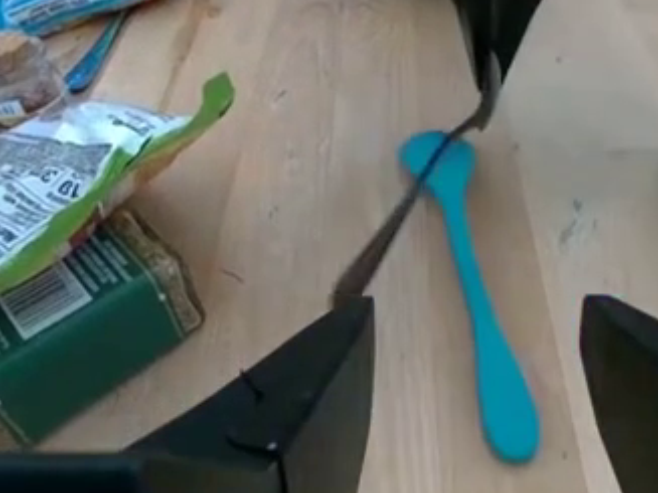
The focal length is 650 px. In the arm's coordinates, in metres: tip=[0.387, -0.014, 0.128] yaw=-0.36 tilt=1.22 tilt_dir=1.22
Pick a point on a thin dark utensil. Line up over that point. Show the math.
Thin dark utensil: at (375, 252)
Where the gripper would land: below the picture
Error right in the picture ≈ -0.032 m
Error up in the picture ≈ 0.132 m
Picture right, in the arm's axes = (cos(yaw), sin(yaw)) = (cos(-0.36), sin(-0.36)) = (0.936, -0.352)
Picture up, in the arm's axes = (-sin(yaw), cos(yaw)) = (0.352, 0.936)
Move = error right × picture right + error up × picture up = -0.032 × (0.936, -0.352) + 0.132 × (0.352, 0.936) = (0.017, 0.135) m
New position = tip + move = (0.387, -0.014) + (0.017, 0.135) = (0.404, 0.121) m
Length of the move = √(0.017² + 0.135²) = 0.136 m
Lined up already (within 0.02 m)? 0.136 ≥ 0.02, so no
